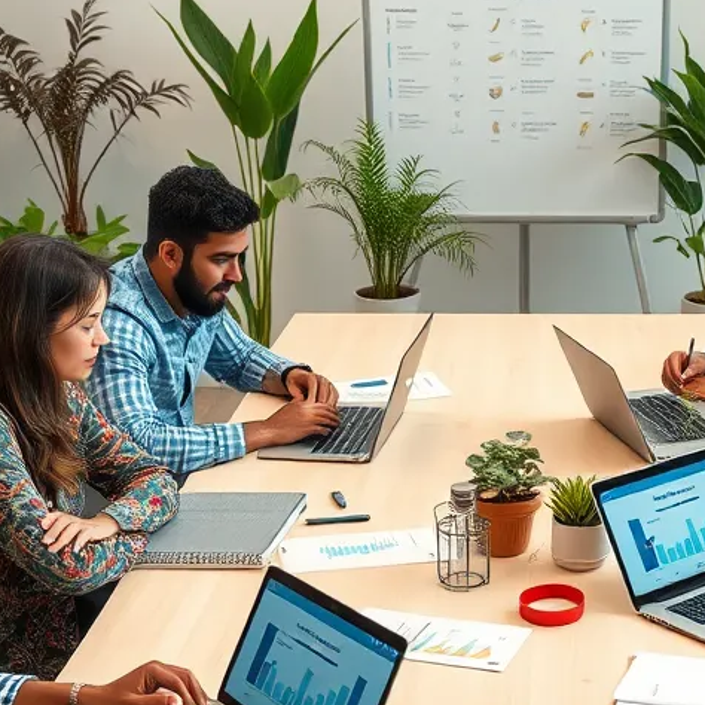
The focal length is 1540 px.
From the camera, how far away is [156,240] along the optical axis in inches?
134

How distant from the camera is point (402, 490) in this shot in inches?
118

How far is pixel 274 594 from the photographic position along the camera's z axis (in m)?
2.02

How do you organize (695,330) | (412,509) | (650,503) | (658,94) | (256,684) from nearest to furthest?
(256,684) < (650,503) < (412,509) < (695,330) < (658,94)

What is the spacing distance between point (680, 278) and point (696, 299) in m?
0.44

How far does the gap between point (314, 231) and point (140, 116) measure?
2.57 ft

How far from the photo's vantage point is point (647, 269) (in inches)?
238

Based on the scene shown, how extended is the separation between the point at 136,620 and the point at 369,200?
3.20 m

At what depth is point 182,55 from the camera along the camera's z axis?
19.6 ft

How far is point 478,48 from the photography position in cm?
574

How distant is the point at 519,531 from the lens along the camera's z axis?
261cm

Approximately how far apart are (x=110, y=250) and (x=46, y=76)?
719 millimetres

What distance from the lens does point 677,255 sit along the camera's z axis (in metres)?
6.01

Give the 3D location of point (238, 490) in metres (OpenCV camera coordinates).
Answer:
(-0.22, 0.27, 3.04)

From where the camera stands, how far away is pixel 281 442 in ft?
10.7

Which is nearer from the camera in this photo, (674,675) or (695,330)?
(674,675)

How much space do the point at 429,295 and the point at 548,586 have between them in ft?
12.3

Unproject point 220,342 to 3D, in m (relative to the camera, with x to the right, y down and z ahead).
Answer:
(-0.31, -0.02, 3.68)

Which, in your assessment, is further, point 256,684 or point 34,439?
point 34,439

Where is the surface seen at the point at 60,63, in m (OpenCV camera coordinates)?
(-1.09, -1.08, 6.01)

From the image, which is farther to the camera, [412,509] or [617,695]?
[412,509]

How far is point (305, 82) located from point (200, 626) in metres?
3.35

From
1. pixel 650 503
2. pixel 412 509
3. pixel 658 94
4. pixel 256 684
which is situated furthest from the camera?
pixel 658 94
